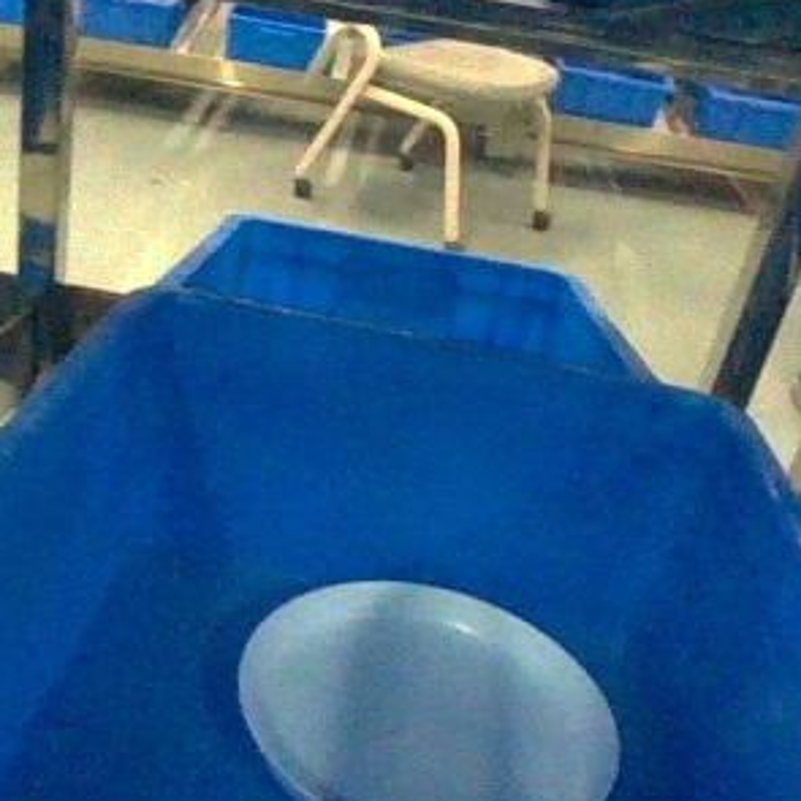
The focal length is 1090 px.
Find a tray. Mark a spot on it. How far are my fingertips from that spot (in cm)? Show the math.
Where the fingertips would meet: pixel (373, 632), depth ~ 10.1 cm
Tray: pixel (430, 723), depth ~ 54.5 cm
Forward = object depth - fingertip depth = 54.5 - 10.1 = 44.4 cm
Right of the fingertips ~ 6.8 cm
Down from the fingertips ~ 14.7 cm
Total distance = sqrt(forward**2 + right**2 + down**2) = sqrt(44.4**2 + 6.8**2 + 14.7**2) = 47.3 cm
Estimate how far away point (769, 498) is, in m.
0.485
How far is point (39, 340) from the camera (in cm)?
106.2
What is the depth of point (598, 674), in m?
0.602
